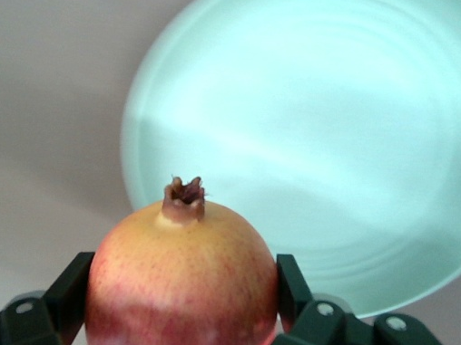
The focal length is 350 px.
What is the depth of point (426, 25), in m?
0.193
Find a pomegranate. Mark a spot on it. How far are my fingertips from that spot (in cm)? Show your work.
Where the fingertips would meet: at (188, 265), depth ~ 16.4 cm
Pomegranate: at (184, 277), depth ~ 11.0 cm
Ahead = object depth - fingertip depth = 11.0 - 16.4 = -5.4 cm
Right of the fingertips ~ 0.2 cm
Down from the fingertips ~ -1.6 cm
Total distance = sqrt(ahead**2 + right**2 + down**2) = sqrt((-5.4)**2 + 0.2**2 + (-1.6)**2) = 5.6 cm
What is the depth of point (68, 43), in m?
0.226
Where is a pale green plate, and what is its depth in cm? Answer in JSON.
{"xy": [325, 86], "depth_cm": 21.2}
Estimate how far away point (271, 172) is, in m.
0.233
